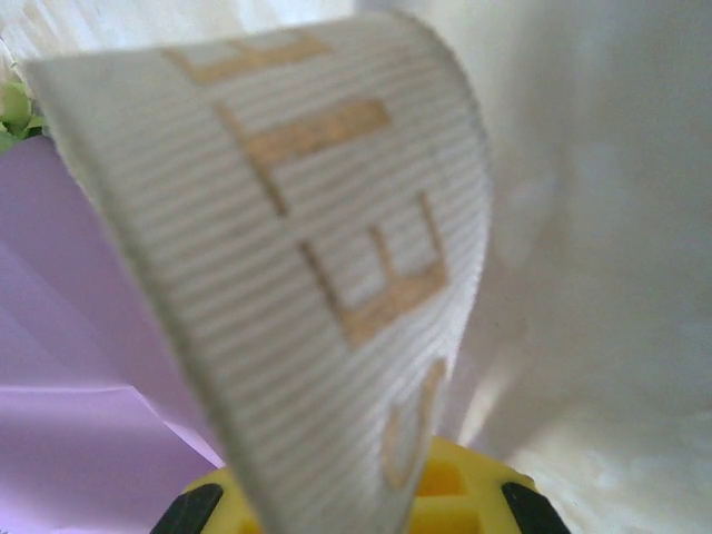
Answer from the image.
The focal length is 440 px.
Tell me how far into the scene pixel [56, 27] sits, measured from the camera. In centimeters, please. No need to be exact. 16
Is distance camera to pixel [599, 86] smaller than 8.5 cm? Yes.
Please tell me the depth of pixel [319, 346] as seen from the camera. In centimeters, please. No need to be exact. 4
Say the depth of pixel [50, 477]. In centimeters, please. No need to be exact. 15
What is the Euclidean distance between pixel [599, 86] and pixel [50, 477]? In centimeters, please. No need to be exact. 19
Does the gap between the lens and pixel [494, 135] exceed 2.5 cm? Yes.
